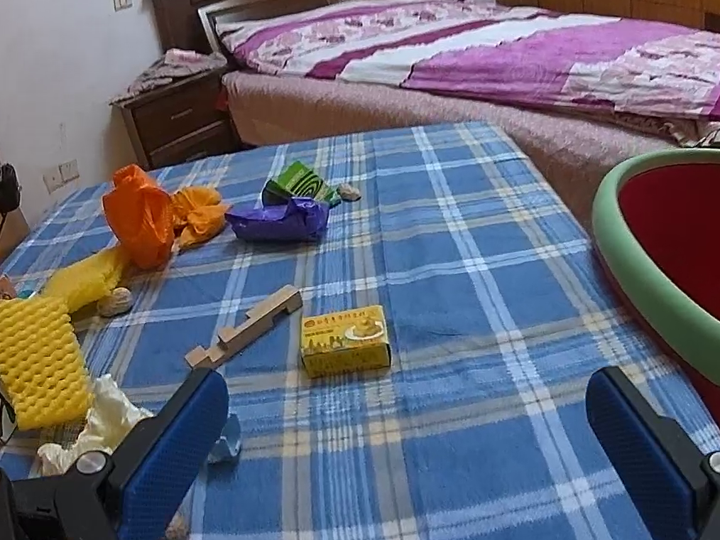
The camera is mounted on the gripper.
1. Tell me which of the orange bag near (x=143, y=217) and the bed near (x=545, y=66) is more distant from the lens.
The bed is deeper.
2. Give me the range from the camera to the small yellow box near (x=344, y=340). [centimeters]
Depth: 20cm.
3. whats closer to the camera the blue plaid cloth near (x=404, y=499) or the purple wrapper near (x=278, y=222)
The blue plaid cloth is closer to the camera.
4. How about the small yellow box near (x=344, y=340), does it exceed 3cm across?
Yes
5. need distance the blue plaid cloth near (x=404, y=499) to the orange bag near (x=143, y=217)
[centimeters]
My estimate is 25cm.
